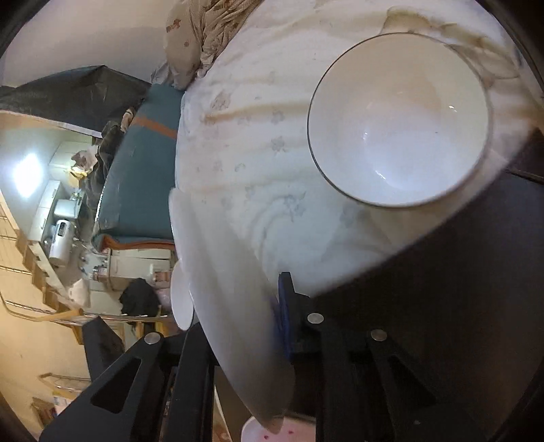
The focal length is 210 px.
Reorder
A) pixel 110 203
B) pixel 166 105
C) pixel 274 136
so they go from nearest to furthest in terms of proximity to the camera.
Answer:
pixel 274 136 < pixel 110 203 < pixel 166 105

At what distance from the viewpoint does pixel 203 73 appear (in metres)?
0.683

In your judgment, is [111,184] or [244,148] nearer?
[244,148]

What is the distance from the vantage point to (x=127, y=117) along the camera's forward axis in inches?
23.16

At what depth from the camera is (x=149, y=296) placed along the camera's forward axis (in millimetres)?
1844

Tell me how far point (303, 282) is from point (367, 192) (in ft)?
0.348

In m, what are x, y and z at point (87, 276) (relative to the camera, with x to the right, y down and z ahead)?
(-2.339, 0.660, 2.001)

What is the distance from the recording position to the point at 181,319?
0.301 metres

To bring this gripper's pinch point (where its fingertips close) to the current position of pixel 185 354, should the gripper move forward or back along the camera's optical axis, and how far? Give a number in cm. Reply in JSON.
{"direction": "back", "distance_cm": 7.0}

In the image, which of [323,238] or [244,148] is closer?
[323,238]

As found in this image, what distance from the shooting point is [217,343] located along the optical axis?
0.066 m

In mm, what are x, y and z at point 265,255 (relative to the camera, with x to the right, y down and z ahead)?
(2, 31, 224)

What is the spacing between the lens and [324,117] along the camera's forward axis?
11.9 centimetres

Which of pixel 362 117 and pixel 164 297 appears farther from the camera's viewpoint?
pixel 164 297

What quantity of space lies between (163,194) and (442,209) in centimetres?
56.7

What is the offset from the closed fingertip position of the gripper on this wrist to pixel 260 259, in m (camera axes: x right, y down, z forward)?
(-0.004, 0.000, 0.100)

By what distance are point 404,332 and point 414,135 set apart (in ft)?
0.430

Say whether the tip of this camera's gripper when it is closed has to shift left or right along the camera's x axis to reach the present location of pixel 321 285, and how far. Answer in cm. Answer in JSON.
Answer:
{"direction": "right", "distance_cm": 4.6}

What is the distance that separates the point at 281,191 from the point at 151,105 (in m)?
0.815

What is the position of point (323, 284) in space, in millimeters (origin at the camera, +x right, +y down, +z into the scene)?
(48, 46, 159)

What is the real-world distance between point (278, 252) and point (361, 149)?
12.5 cm

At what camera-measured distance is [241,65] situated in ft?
1.137

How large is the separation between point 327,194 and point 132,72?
1494 mm

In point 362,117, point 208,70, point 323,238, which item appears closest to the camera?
point 362,117

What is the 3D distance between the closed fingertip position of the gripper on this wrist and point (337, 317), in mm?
66

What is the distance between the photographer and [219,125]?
0.354 m

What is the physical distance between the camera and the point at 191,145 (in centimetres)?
47.9
